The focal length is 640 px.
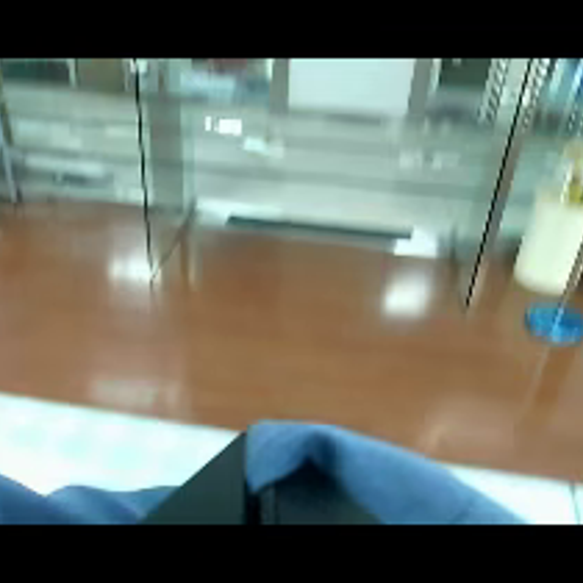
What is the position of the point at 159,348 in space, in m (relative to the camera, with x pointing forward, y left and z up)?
(1.109, 0.233, -0.101)

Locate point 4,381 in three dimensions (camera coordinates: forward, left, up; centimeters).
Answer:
(100.9, 47.0, -14.7)

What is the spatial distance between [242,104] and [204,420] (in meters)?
0.816

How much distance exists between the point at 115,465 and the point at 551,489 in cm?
61.0

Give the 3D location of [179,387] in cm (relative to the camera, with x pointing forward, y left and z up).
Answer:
(102.5, 18.4, -15.7)

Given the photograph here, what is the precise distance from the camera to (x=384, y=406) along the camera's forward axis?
1.029m

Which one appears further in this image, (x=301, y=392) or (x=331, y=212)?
(x=331, y=212)

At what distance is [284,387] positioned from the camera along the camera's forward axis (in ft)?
3.431

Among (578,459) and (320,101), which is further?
(320,101)

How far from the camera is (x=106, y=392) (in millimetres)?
1003

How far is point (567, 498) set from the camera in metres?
0.898

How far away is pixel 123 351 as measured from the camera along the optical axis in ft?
3.586

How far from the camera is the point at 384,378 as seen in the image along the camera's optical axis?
108.8cm

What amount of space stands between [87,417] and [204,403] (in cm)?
18.0

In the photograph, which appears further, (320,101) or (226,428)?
(320,101)

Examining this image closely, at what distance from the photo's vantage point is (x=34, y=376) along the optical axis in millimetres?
1024

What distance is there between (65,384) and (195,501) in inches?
37.31

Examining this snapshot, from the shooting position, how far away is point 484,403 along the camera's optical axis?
1.055 m

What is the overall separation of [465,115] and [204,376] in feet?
2.702

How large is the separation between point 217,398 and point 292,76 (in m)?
0.790

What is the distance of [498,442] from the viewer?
982 mm
